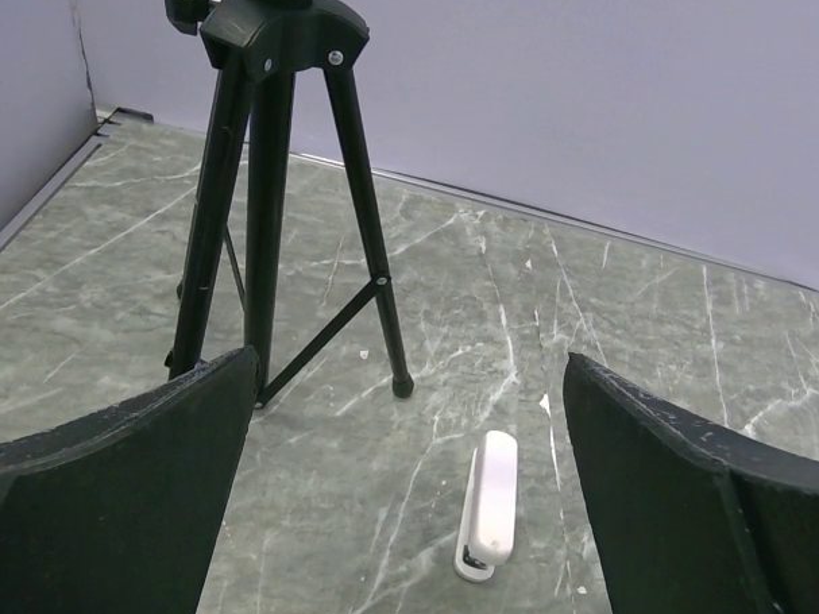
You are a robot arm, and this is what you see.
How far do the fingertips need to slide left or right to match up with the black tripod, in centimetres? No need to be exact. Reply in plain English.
In the left-right direction, the black tripod is displaced from the claw by 6 cm left.
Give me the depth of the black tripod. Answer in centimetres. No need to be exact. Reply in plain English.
The range from the camera to the black tripod is 19 cm.
